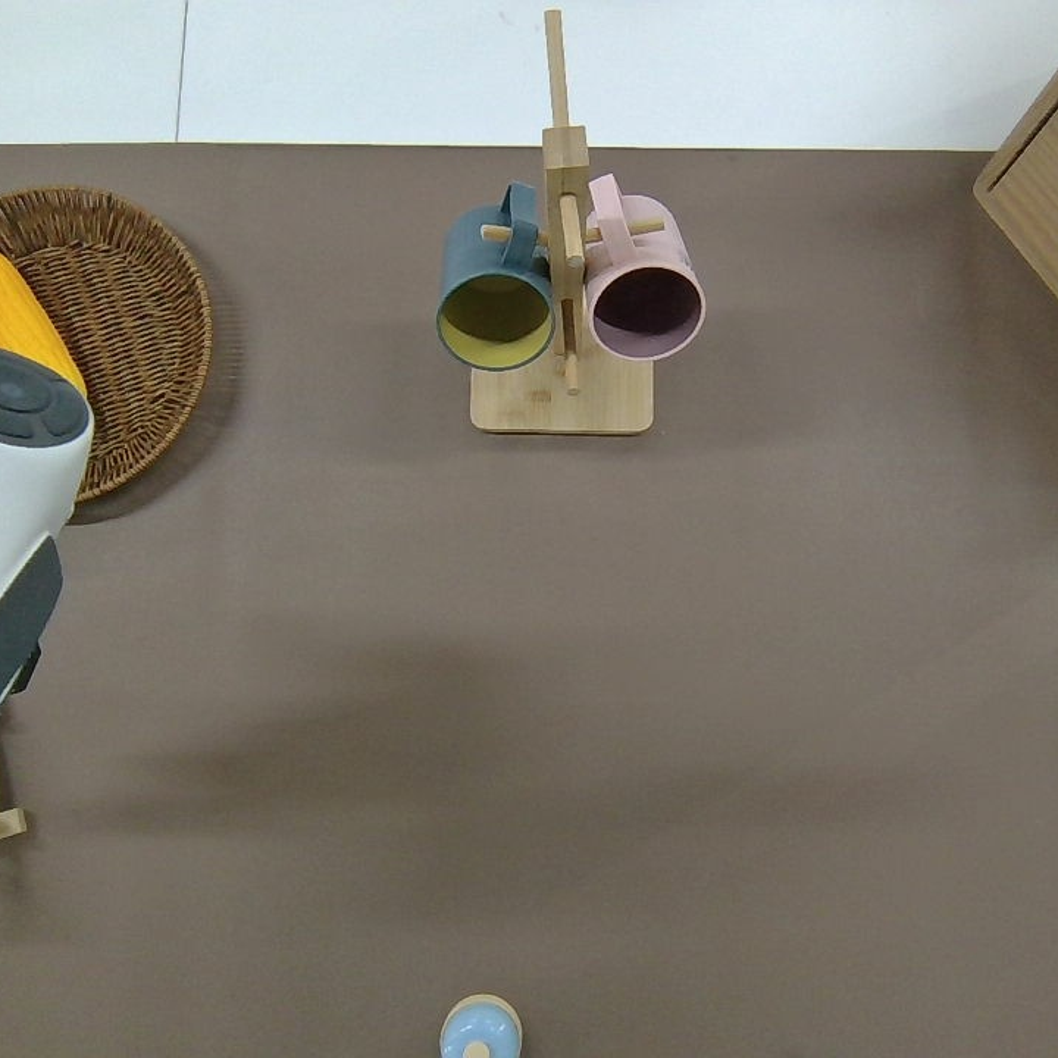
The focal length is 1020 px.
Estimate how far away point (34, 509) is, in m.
0.45
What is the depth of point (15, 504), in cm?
43.6
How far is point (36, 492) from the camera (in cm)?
44.5
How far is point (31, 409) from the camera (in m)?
0.45
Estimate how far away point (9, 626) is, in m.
0.43
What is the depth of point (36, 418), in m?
0.45
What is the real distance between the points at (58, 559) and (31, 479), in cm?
4.7
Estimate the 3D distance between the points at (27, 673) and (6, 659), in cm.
26.7
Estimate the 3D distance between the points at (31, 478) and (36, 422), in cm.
2.5
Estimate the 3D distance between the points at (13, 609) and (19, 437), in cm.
7.3
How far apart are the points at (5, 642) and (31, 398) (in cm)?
10.8
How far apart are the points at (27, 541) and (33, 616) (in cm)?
3.4
